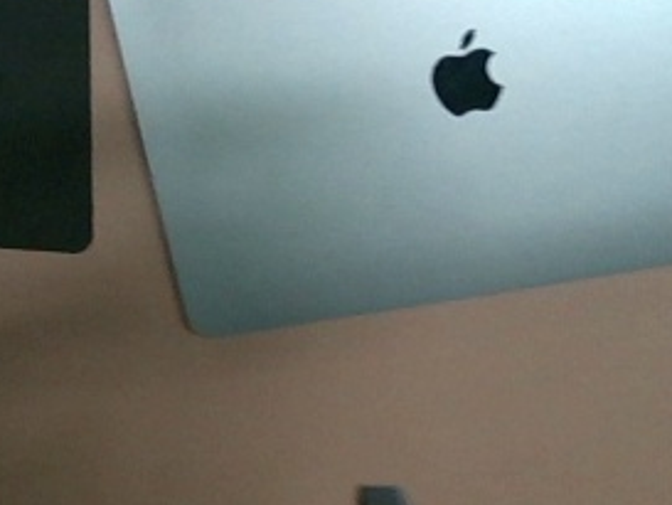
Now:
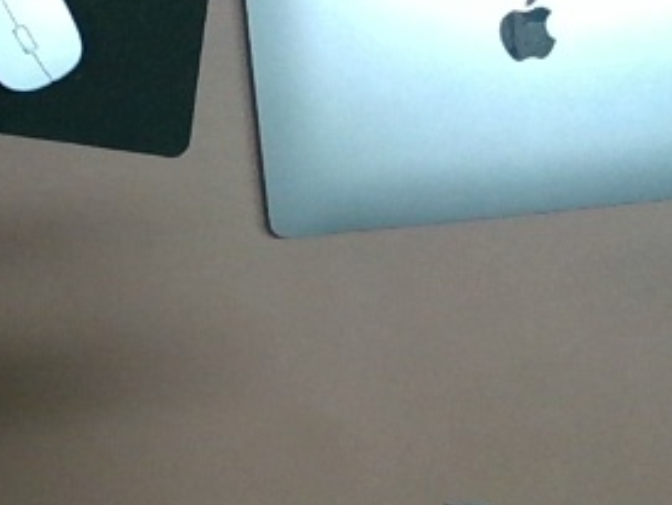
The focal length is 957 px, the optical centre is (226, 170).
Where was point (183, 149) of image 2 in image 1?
[85, 244]
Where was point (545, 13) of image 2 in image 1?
[485, 55]
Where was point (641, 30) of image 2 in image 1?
[613, 64]
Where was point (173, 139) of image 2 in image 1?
[72, 234]
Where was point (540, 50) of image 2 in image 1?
[484, 100]
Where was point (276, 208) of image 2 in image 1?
[194, 305]
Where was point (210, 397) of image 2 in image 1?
out of view
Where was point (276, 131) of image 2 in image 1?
[184, 218]
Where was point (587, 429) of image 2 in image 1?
out of view
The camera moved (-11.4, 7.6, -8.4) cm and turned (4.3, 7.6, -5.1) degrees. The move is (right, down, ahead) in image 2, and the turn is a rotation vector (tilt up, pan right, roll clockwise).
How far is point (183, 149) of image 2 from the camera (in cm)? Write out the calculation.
Same point in image 1: (85, 244)
Lens distortion: small
Without the rotation = (85, 244) rotated by (-4.3, -7.6, 5.1) degrees = (-59, 301)
Disparity in x = -59 - 183 = -242 px
Pixels from centre = -59 - 226 = -285 px
Depth = (focal length * move right - pixels from centre * move ahead) / disparity = (957 * (-11.4) - (-285) * (-8.4)) / (-242) = (-10909.8 - 2394) / (-242) = -13303.8 / (-242) = 55.0 cm
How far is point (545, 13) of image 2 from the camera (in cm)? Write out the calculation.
Same point in image 1: (485, 55)
Lens distortion: small
Without the rotation = (485, 55) rotated by (-4.3, -7.6, 5.1) degrees = (358, 147)
Disparity in x = 358 - 545 = -187 px
Pixels from centre = 358 - 226 = 132 px
Depth = (focal length * move right - pixels from centre * move ahead) / disparity = (957 * (-11.4) - 132 * (-8.4)) / (-187) = (-10909.8 - (-1108.8)) / (-187) = -9801 / (-187) = 52.4 cm
